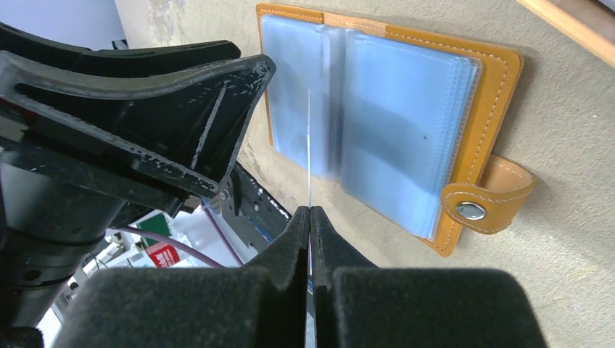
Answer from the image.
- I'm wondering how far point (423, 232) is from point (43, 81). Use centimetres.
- 16.7cm
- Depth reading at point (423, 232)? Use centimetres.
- 15.9cm
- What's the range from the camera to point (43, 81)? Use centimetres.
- 10.3cm
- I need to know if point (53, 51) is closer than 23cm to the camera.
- yes
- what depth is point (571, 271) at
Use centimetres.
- 12.6cm
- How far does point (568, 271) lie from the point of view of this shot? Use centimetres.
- 12.7cm
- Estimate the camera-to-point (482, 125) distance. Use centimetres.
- 11.8cm
